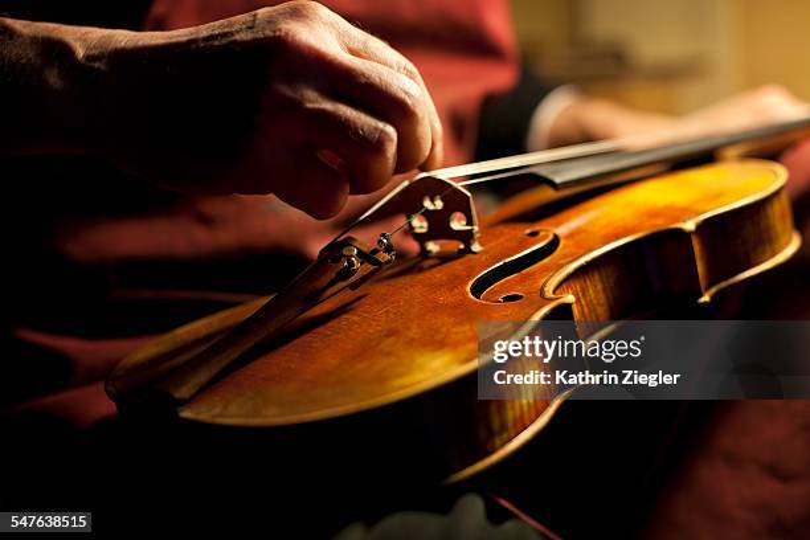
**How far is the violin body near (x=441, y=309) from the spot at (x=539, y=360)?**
4 cm.

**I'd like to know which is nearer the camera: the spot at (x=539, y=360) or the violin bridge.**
The spot at (x=539, y=360).

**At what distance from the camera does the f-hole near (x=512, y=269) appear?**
46 cm.

